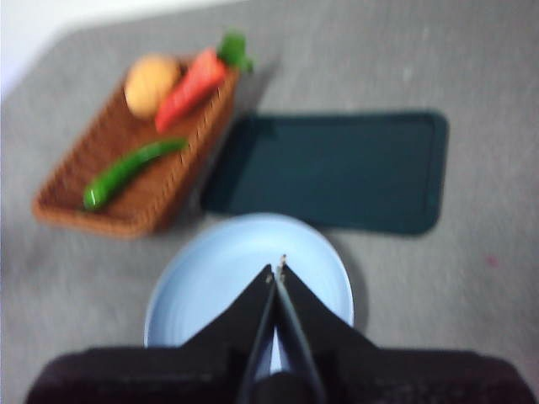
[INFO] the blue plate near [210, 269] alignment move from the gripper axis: left: 71 mm; down: 142 mm
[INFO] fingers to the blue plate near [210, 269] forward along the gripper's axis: 246 mm
